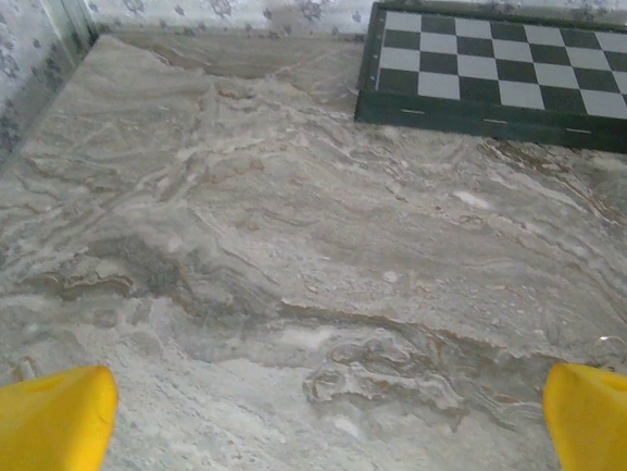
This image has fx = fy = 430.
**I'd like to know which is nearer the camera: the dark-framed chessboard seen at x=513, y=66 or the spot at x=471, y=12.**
The closer one is the dark-framed chessboard seen at x=513, y=66.

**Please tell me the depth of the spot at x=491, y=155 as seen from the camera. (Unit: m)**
It's roughly 0.414 m from the lens.

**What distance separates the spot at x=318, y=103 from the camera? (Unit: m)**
0.462 m or so.

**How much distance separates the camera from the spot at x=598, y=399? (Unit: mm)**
That's 76 mm.

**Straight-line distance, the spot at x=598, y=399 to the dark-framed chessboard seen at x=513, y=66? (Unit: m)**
roughly 0.441 m

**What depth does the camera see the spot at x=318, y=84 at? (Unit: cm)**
That's 48.3 cm.

